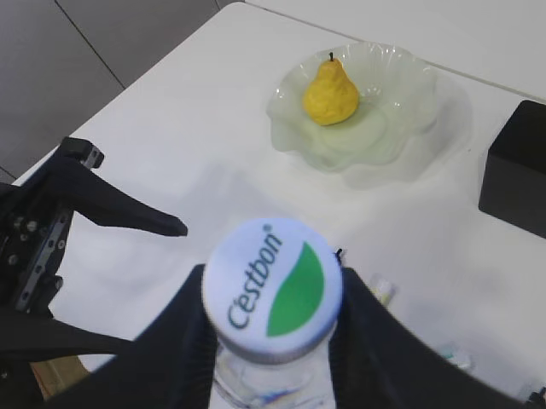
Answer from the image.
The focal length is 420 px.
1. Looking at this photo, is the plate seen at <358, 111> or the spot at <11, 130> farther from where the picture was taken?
the spot at <11, 130>
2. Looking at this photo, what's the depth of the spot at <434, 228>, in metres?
~0.468 metres
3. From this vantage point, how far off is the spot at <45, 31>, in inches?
~44.2 inches
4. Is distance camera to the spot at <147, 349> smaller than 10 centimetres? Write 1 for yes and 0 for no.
1
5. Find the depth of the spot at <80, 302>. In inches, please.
~22.1 inches
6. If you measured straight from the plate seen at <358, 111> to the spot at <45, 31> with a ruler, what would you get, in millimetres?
~951 millimetres
